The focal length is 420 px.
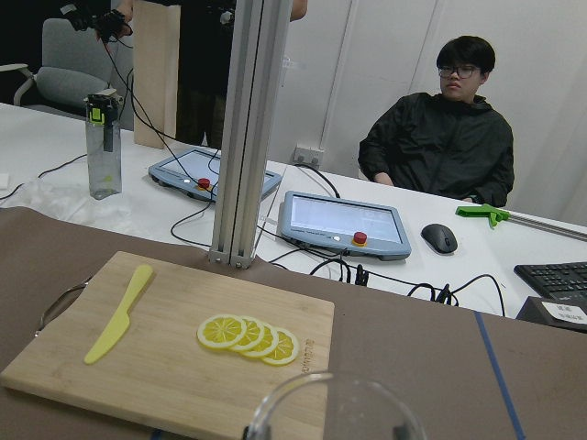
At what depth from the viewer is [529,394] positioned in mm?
550

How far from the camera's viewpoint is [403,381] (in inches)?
20.98

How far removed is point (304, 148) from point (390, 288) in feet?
6.15

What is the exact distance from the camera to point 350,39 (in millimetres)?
2319

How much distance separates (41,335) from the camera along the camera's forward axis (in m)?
0.47

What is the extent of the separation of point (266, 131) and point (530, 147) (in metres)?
2.41

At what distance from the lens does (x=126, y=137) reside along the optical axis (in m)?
1.31

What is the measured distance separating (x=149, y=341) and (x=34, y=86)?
2.37 meters

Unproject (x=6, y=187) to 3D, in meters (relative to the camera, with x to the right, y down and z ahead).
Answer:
(-0.647, -0.070, 0.950)

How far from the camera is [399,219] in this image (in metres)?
1.08

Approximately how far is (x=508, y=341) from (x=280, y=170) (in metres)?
0.83

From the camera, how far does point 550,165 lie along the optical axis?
8.169 ft

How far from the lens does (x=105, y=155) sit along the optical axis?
92.7 centimetres

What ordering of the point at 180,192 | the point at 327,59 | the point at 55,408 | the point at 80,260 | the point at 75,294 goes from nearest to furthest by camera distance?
the point at 55,408
the point at 75,294
the point at 80,260
the point at 180,192
the point at 327,59

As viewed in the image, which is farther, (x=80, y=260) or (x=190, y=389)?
(x=80, y=260)

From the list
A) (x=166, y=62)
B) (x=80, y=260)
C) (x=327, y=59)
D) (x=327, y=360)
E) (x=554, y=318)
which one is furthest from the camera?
(x=327, y=59)

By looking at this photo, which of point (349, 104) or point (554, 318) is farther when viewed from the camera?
point (349, 104)

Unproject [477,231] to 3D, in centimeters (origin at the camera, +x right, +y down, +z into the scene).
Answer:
(50.4, 3.5, 117.1)

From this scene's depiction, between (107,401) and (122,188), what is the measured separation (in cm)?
71.3

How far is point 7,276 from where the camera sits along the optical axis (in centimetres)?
56.5

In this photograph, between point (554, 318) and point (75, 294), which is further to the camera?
point (554, 318)

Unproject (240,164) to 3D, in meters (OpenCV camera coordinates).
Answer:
(-0.074, -0.074, 0.581)

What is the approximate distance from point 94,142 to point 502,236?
105.9cm
